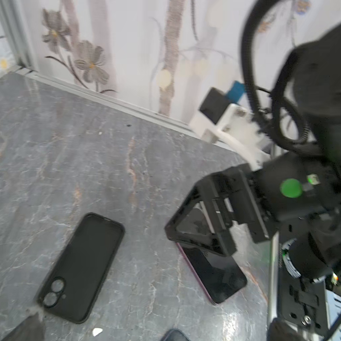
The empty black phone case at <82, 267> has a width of 7.9 centimeters.
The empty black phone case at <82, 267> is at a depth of 33.8 centimeters.
